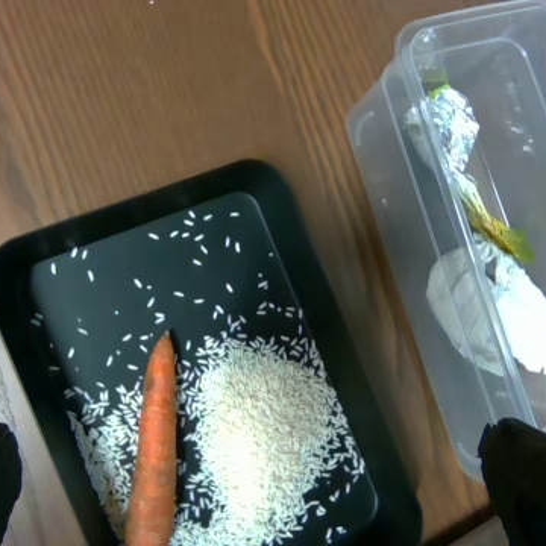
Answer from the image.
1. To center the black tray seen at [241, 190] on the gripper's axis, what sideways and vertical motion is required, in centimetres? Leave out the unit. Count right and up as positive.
(-0.4, -2.5)
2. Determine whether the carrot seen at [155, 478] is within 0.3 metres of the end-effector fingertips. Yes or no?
yes
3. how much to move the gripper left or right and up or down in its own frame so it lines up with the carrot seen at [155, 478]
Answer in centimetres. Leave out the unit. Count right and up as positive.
(-5.3, -16.1)
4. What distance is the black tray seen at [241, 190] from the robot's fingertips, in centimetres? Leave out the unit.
25.7
